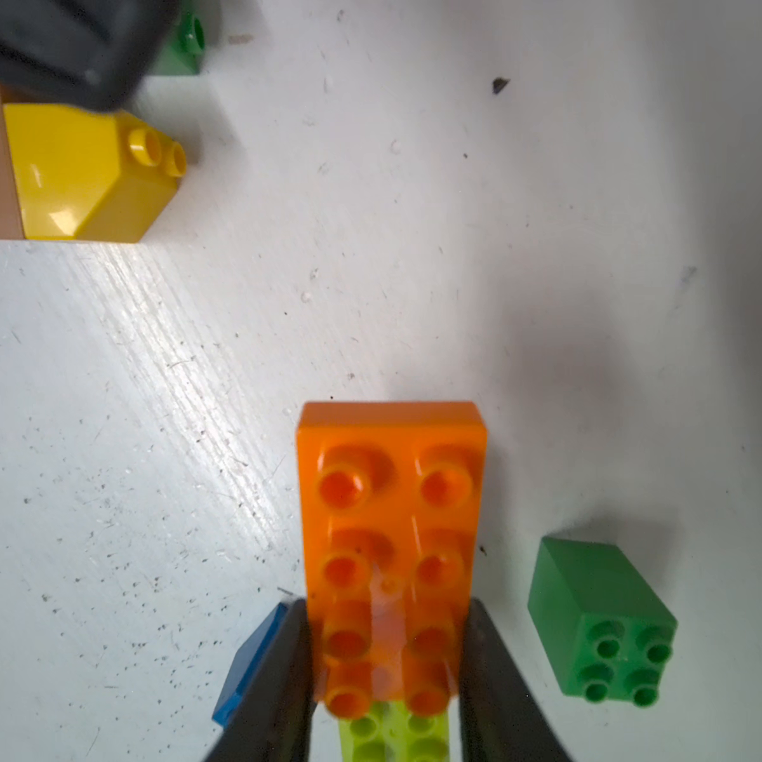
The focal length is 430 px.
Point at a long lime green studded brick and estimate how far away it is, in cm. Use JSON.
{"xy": [394, 736], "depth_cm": 9.3}
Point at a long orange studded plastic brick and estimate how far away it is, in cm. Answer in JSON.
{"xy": [391, 501], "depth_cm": 7.7}
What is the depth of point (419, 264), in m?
0.148
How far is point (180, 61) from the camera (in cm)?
12.6
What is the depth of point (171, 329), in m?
0.154
